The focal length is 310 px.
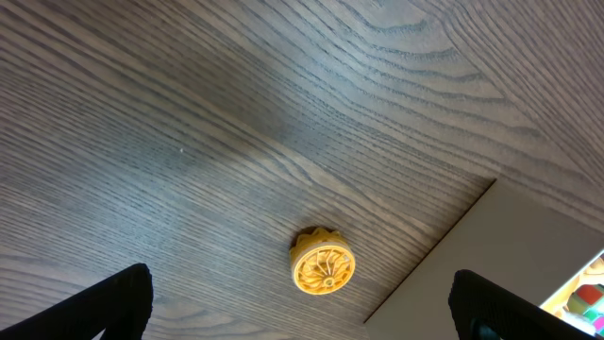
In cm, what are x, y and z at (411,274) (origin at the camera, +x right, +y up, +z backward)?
(10.4, -9.9, -29.3)

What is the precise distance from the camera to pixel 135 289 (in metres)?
0.09

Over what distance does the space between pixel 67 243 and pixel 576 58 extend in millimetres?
403

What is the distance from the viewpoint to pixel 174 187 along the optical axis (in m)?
0.21

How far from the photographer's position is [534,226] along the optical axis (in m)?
0.23

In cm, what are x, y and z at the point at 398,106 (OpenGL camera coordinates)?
(6.9, 4.7, -22.2)

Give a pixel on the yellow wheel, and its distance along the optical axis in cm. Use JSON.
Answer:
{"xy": [324, 264], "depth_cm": 23.8}

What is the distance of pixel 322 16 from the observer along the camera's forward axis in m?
0.19

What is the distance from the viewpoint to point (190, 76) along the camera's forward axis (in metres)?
0.19

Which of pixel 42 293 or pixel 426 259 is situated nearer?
pixel 42 293

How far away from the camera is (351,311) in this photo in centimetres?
30.1

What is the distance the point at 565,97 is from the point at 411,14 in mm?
156

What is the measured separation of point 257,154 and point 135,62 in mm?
92

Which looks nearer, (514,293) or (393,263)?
(514,293)

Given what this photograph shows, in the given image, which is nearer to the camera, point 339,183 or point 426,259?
point 339,183

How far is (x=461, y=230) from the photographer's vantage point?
27.2 centimetres

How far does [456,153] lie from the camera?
0.25 meters

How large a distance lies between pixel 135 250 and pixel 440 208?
0.825ft
